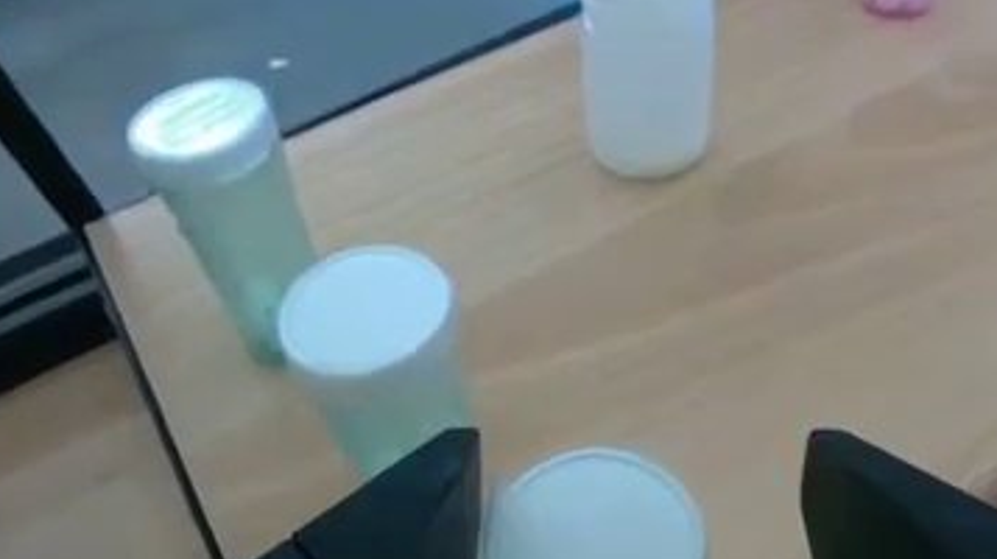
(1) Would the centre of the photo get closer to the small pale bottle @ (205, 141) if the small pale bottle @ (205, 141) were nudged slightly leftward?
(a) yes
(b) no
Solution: b
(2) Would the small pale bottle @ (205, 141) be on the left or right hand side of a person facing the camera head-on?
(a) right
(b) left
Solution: a
